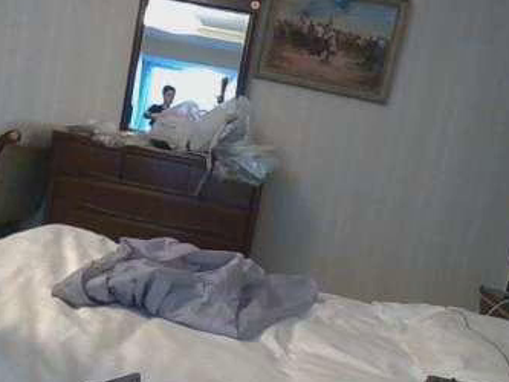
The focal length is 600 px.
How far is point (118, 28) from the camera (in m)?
3.604
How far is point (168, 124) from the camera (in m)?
3.377
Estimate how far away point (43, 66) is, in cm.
366.5
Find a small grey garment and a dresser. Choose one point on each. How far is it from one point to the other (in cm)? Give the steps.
Small grey garment: at (216, 291), depth ≈ 124.3 cm
Dresser: at (113, 191), depth ≈ 322.5 cm
Gap in the image plane ≈ 78.4 cm
Depth gap = 322.5 − 124.3 = 198.2 cm
Straight-line distance = √(gap in the image plane² + depth gap²) = √(78.4² + 198.2²) = 213.1 cm
